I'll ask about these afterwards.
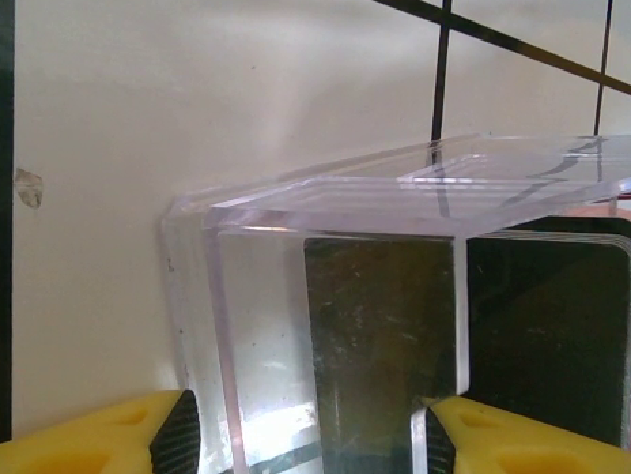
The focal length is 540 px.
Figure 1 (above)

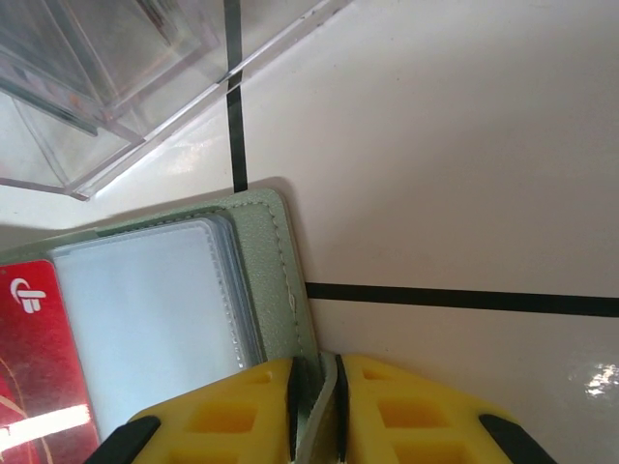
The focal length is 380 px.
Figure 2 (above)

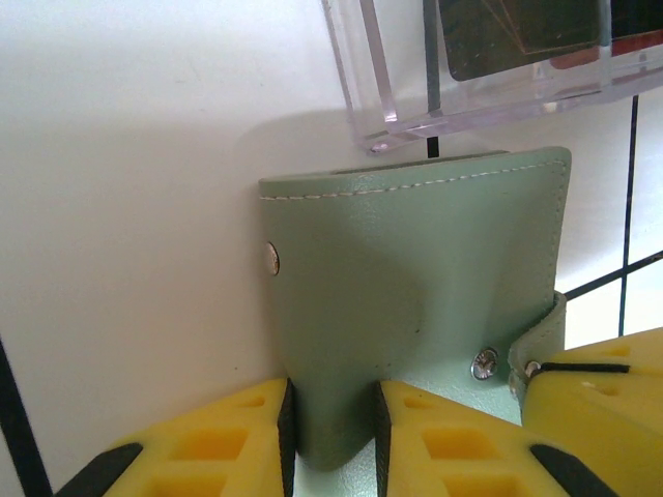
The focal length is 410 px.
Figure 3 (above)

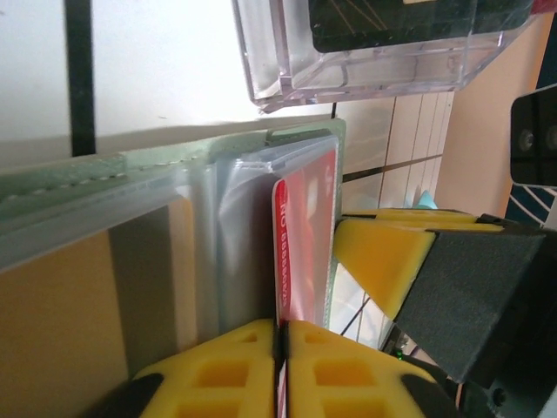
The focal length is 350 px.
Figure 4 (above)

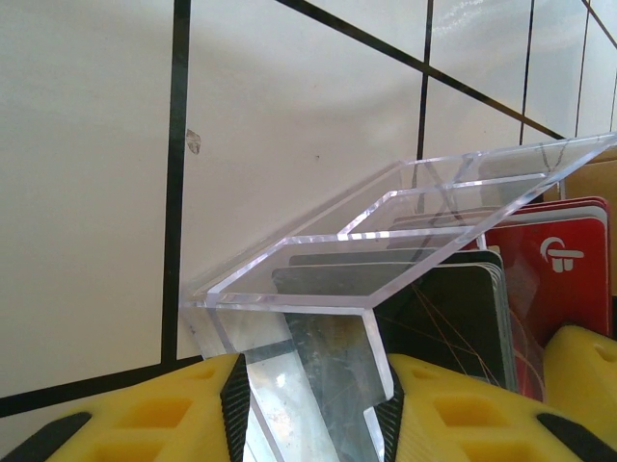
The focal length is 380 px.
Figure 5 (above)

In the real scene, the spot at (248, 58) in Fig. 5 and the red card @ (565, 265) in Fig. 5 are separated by 4 inches, point to point.
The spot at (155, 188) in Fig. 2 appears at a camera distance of 4 inches.
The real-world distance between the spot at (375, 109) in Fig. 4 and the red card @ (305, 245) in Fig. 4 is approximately 4 inches.
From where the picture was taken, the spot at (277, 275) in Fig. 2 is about 4 inches away.
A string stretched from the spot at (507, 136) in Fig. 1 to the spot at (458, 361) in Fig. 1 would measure 4 inches.
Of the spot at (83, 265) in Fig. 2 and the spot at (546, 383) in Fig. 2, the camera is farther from the spot at (83, 265) in Fig. 2.
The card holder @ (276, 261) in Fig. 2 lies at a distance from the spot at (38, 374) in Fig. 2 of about 3 inches.
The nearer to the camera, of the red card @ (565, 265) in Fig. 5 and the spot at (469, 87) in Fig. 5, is the red card @ (565, 265) in Fig. 5.
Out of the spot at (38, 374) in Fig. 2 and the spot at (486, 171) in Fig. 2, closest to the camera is the spot at (486, 171) in Fig. 2.
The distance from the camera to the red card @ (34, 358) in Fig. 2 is 4 inches.
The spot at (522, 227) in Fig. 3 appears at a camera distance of 4 inches.
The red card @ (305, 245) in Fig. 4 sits 4 inches from the camera.
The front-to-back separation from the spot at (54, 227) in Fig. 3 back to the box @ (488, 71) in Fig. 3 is 1 inch.
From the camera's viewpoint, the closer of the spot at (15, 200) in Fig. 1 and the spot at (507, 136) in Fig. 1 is the spot at (15, 200) in Fig. 1.
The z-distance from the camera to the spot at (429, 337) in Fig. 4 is 5 inches.
